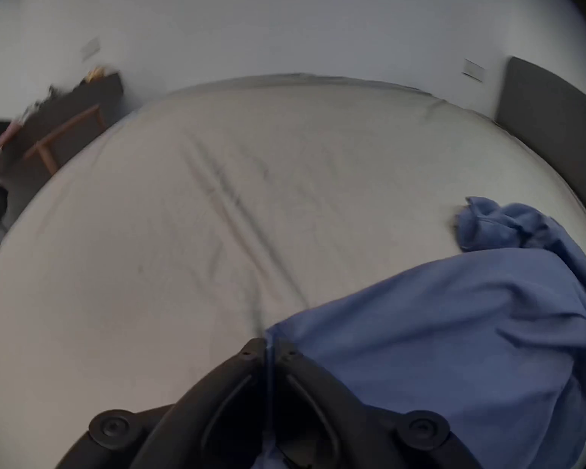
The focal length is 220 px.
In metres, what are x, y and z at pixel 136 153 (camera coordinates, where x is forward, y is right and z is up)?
(0.310, -0.285, 0.157)

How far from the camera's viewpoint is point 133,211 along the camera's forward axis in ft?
0.651

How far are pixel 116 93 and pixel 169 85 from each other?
1.127 ft

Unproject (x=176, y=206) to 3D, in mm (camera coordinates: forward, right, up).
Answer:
(201, -120, 31)

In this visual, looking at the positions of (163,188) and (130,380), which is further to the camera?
(163,188)

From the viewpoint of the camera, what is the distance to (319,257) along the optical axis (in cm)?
16.0

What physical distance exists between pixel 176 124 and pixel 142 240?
367 mm

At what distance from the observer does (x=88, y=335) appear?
104mm

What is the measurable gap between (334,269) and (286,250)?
0.129 ft

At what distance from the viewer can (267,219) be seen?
186 mm

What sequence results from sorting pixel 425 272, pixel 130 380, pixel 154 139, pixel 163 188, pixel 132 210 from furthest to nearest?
1. pixel 154 139
2. pixel 163 188
3. pixel 132 210
4. pixel 425 272
5. pixel 130 380

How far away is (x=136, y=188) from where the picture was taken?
0.753 feet

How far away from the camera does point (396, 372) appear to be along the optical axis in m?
0.102

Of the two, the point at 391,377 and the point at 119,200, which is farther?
the point at 119,200

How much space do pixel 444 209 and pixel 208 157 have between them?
0.989 ft

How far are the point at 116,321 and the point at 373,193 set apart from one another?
0.859 feet

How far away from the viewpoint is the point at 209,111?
440 mm

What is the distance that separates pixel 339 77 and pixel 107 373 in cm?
119.2

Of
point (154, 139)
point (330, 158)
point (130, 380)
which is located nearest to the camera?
point (130, 380)

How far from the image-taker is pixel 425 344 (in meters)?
0.110

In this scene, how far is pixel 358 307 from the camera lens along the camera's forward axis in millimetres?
129

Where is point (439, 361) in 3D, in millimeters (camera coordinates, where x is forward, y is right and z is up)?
(102, 97, -79)

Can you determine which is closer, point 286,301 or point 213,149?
point 286,301
